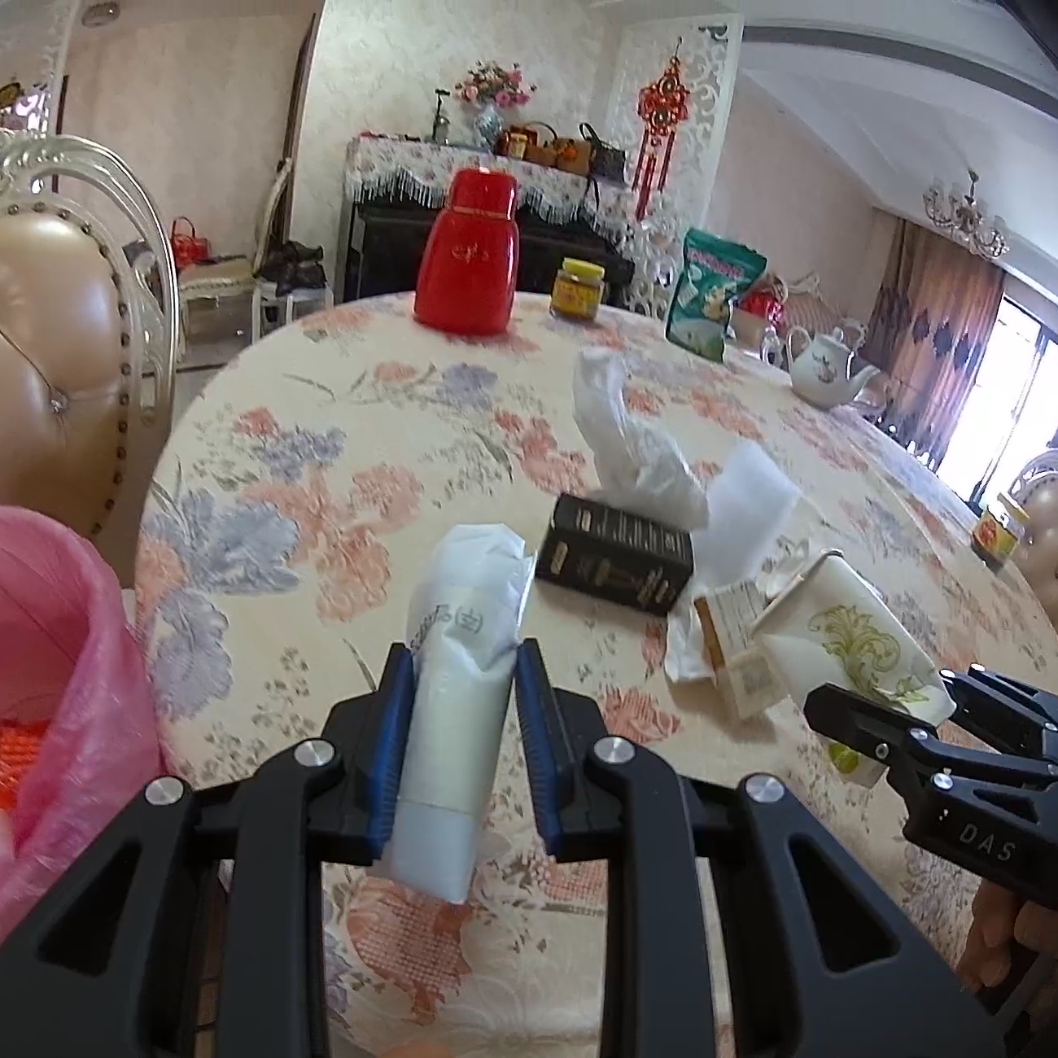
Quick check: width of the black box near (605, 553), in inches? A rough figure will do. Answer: 2
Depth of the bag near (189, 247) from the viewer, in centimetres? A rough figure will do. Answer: 276
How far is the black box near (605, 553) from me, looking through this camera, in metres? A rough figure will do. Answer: 0.26
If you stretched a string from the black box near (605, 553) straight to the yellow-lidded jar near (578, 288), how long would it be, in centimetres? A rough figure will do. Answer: 69
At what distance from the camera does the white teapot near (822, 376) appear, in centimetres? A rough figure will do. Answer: 75
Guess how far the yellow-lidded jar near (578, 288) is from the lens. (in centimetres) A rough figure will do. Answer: 78
